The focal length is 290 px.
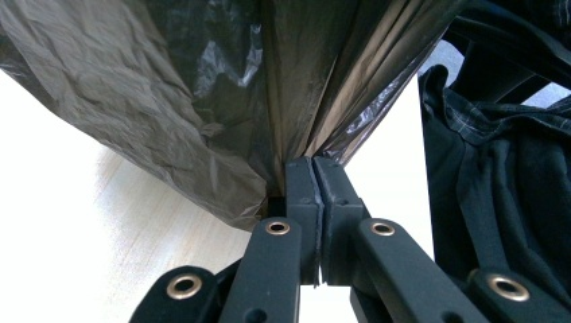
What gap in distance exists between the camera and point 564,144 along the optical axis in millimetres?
292

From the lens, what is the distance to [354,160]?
0.199 metres

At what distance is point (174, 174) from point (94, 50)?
0.045 m

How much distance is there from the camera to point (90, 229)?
13.4 cm

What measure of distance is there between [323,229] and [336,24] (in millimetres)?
59

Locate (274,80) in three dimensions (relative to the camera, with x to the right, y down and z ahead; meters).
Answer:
(-0.003, -0.022, 0.078)

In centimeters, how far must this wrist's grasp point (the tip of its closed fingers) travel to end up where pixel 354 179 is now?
8.5

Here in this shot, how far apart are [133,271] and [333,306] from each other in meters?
0.097

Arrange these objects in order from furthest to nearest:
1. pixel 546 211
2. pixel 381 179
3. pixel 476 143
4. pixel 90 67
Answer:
1. pixel 476 143
2. pixel 546 211
3. pixel 381 179
4. pixel 90 67

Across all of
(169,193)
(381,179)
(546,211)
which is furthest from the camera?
(546,211)

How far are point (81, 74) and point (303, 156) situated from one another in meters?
0.072

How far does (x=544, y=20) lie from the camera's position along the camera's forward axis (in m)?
0.371

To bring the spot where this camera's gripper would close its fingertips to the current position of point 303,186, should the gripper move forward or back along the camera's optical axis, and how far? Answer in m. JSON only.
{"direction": "back", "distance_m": 0.026}

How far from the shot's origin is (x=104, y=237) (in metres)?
0.134

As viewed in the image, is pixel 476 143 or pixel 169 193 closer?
pixel 169 193

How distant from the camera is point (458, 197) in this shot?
30.4 centimetres

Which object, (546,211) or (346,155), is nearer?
(346,155)

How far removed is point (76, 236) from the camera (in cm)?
13.1

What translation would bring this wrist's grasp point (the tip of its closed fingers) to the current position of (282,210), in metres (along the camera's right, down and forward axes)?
(-0.011, 0.008, -0.022)

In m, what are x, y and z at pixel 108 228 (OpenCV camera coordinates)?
(-0.083, 0.031, 0.137)

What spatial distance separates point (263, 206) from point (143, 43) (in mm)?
61

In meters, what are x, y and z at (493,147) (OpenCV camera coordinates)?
(0.234, -0.016, 0.326)

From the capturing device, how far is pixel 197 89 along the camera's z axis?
7.6cm

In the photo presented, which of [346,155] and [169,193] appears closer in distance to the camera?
[346,155]

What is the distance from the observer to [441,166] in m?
0.337

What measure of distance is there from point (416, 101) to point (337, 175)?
0.195m

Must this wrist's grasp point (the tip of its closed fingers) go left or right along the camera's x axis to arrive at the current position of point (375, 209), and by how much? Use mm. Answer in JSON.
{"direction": "right", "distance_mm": 46}
